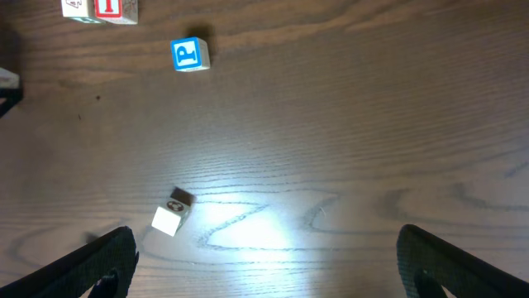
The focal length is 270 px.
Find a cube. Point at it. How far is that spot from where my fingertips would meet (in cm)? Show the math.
Where the fingertips would meet: pixel (261, 246), depth ≈ 9.5 cm
Cube: pixel (190, 52), depth ≈ 27.3 cm
Forward = object depth − fingertip depth = 27.3 − 9.5 = 17.8 cm
Right of the fingertips ≈ -7.3 cm
Down from the fingertips ≈ -13.2 cm
Distance = √(forward² + right² + down²) = √(17.8² + (-7.3)² + (-13.2)²) = 23.3 cm
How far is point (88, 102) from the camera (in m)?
0.333
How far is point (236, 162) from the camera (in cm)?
32.5
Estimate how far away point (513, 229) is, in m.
0.299
